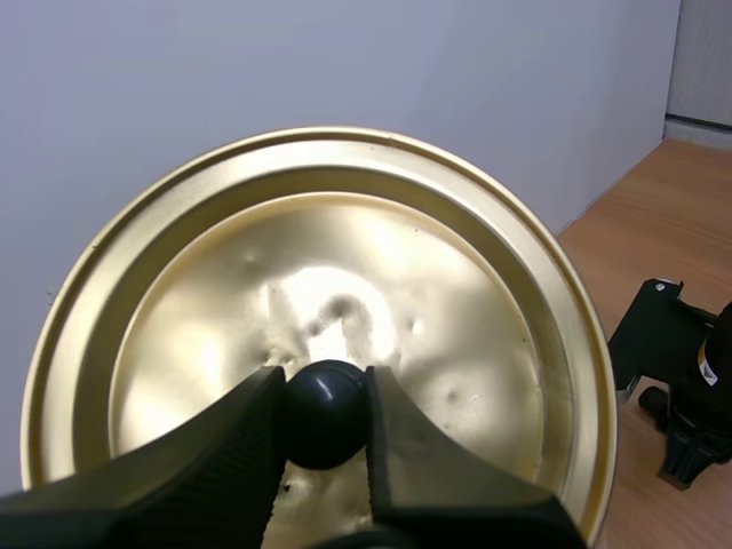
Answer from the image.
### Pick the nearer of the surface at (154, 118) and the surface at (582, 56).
the surface at (154, 118)

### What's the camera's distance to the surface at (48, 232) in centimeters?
27.8 cm

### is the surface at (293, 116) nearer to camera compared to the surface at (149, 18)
nope

